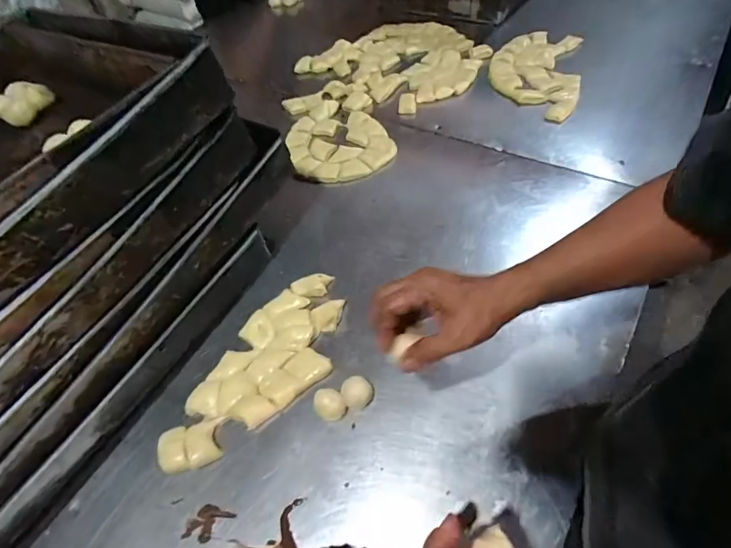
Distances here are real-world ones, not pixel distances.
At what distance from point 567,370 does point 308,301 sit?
33.0cm

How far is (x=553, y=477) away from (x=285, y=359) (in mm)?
321

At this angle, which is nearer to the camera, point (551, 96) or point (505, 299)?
point (505, 299)

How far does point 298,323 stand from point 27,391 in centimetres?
26.9

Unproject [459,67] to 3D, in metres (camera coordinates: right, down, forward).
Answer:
(0.189, -0.413, 0.846)

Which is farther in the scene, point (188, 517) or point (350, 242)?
point (350, 242)

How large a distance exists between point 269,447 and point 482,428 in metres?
0.232

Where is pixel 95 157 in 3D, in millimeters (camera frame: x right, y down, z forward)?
(-225, -98, 376)

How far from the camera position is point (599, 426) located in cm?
43.1

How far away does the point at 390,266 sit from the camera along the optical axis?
1.990ft

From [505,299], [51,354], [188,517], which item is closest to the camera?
[505,299]

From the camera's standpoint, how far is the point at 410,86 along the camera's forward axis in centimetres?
82.7

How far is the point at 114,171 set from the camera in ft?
1.300

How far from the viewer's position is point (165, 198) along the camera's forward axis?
0.450 metres

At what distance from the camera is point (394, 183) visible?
27.38 inches

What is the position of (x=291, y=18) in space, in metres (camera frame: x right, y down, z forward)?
(-0.199, -0.699, 1.186)

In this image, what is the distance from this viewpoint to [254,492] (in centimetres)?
46.0

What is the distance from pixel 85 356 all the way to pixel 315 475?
0.257 meters

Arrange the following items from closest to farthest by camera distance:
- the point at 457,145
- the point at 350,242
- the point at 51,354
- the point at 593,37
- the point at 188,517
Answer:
the point at 51,354 → the point at 188,517 → the point at 350,242 → the point at 457,145 → the point at 593,37

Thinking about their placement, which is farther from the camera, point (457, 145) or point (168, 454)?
point (457, 145)

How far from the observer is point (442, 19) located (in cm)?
100.7

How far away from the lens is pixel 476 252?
59.9 cm

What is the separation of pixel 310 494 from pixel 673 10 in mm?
1361
